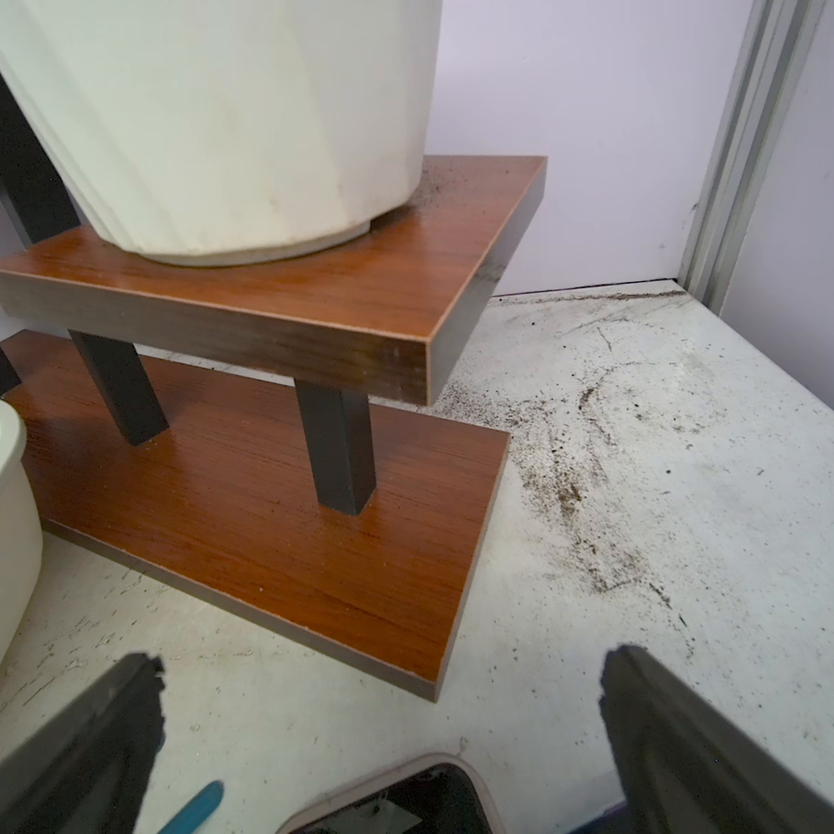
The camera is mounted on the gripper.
Q: What is the distance that the fingertips are from the white pot at (x=230, y=123)?
A: 11.3 centimeters.
